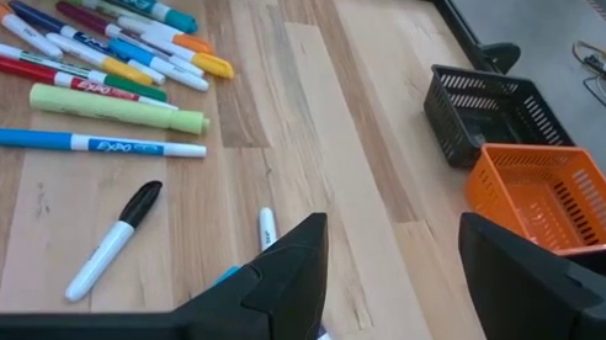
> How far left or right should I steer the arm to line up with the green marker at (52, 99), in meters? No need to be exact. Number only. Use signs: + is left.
0.23
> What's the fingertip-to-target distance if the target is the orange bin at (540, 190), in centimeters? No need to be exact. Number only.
39
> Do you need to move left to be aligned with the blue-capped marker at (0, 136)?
yes
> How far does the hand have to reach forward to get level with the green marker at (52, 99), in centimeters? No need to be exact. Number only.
19
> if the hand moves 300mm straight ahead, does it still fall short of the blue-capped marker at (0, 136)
no
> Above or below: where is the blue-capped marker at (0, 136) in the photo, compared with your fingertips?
above
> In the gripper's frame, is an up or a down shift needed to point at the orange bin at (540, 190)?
down
